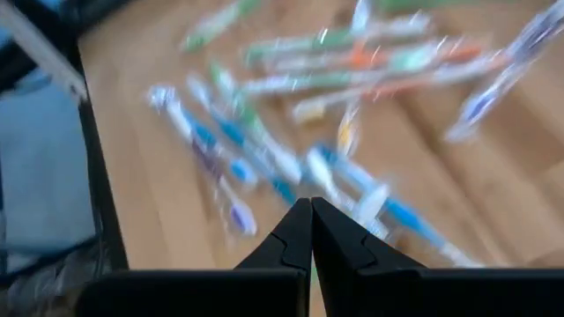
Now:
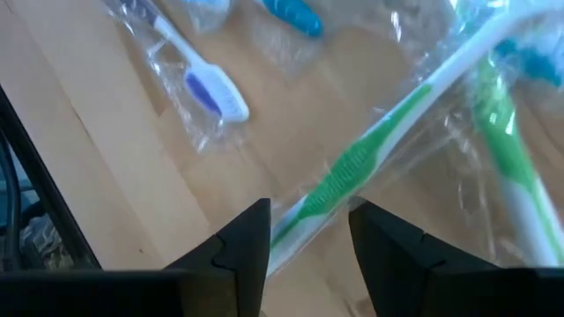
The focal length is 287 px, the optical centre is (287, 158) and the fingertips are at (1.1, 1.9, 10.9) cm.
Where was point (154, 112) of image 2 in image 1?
[206, 219]
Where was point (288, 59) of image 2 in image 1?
[279, 210]
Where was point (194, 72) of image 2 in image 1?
[235, 208]
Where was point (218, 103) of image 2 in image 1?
[244, 224]
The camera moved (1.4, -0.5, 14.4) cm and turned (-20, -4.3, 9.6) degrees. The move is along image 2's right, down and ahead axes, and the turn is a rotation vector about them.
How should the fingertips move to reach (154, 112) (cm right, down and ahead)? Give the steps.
Same point in image 1: (206, 219)
Lens distortion: small
Without the rotation = (206, 219) rotated by (20, 4.3, -9.6) degrees = (233, 128)
Disparity in x = 233 - 154 = 79 px
Pixels from centre = 233 - 287 = -54 px
Depth = (focal length * move right - pixels from centre * move ahead) / disparity = (287 * 1.4 - (-54) * 14.4) / 79 = (401.8 - (-777.6)) / 79 = 1179.4 / 79 = 14.9 cm
Right of the camera = (x - centre x) * depth / focal length = (154 - 287) * 14.9 / 287 = -6.9 cm
Down from the camera = (y - centre y) * depth / focal length = (112 - 158) * 14.9 / 287 = -2.4 cm
From the fingertips = (right, down, depth) - fingertips = (-6.9, -2.4, 14.9) - (1.1, 1.9, 10.9) = (-8.0, -4.3, 4.0) cm
Is that point where the fingertips would close? no
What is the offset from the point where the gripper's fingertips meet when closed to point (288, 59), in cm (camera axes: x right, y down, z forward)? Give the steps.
Same point in image 1: (279, 210)
Lens distortion: small
Without the rotation = (279, 210) rotated by (20, 4.3, -9.6) degrees = (301, 108)
Disparity in y = 108 - 59 = 49 px
Pixels from centre = 108 - 158 = -50 px
Depth = (focal length * move down - pixels from centre * move ahead) / disparity = (287 * (-0.5) - (-50) * 14.4) / 49 = (-143.5 - (-720)) / 49 = 576.5 / 49 = 11.8 cm
Right of the camera = (x - centre x) * depth / focal length = (288 - 287) * 11.8 / 287 = 0.0 cm
Down from the camera = (y - centre y) * depth / focal length = (59 - 158) * 11.8 / 287 = -4.1 cm
From the fingertips = (right, down, depth) - fingertips = (0.0, -4.1, 11.8) - (1.1, 1.9, 10.9) = (-1.1, -6.0, 0.9) cm
Is that point where the fingertips would close? no
